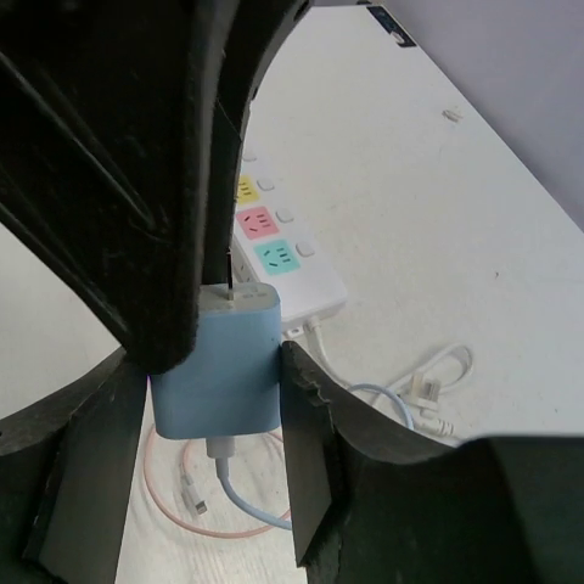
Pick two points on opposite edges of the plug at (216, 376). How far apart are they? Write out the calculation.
True size ≈ 4.7 cm
Edge pixels: (216, 285), (216, 436)
Size in pixels = 436 - 285 = 151 px
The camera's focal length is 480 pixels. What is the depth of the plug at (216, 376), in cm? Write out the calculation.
Depth = focal length · true size / size in pixels = 480 · 4.7 / 151 = 14.9 cm
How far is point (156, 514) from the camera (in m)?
0.34
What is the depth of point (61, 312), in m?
0.40
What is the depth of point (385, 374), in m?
0.43
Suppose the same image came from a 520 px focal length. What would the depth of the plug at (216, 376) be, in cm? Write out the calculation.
Depth = focal length · true size / size in pixels = 520 · 4.7 / 151 = 16.2 cm
